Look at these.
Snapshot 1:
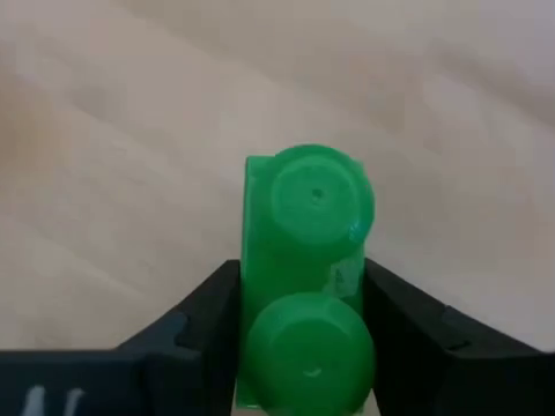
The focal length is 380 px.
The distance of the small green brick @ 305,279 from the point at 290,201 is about 19 millimetres.
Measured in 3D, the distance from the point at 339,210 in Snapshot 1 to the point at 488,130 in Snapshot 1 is 97 millimetres.
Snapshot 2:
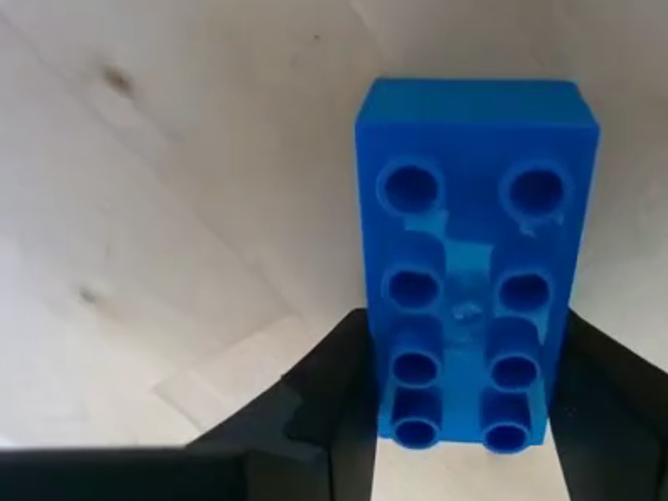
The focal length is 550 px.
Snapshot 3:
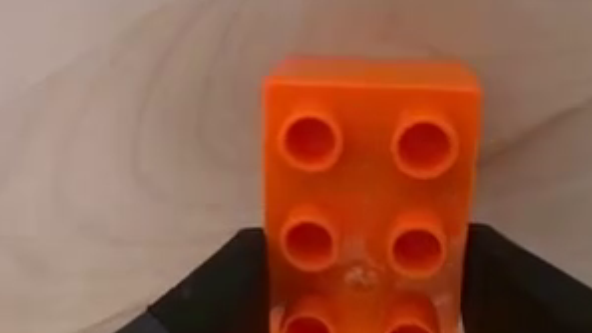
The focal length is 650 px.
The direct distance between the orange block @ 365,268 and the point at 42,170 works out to 70 millimetres.
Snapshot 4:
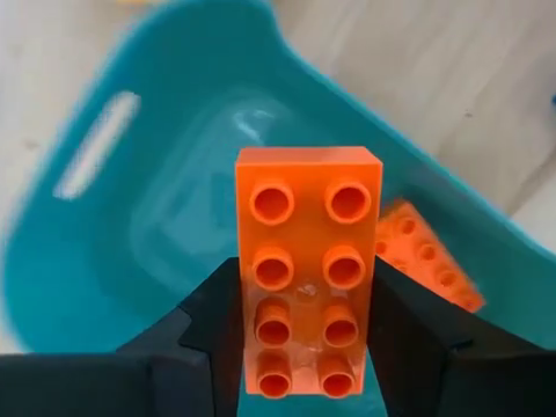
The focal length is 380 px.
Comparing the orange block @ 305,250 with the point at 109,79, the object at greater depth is the point at 109,79.
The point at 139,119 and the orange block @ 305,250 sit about 110 millimetres from each other.
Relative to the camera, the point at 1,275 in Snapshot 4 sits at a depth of 138 millimetres.
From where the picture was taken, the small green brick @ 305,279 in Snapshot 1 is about 80 millimetres away.
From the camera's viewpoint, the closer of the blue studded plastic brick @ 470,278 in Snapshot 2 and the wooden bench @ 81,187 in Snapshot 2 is the blue studded plastic brick.
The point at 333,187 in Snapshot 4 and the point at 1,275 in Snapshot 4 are 133 millimetres apart.
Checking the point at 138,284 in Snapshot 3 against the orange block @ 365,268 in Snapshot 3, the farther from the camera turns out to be the point at 138,284 in Snapshot 3.
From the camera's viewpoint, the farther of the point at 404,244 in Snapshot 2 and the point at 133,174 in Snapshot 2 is the point at 133,174 in Snapshot 2.
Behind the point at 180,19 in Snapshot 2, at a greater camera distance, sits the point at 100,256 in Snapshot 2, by 35 millimetres.
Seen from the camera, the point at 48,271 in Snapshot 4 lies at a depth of 148 millimetres.
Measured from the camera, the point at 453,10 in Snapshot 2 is 85 millimetres away.
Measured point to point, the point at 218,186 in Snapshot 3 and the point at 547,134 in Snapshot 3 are 61 millimetres apart.
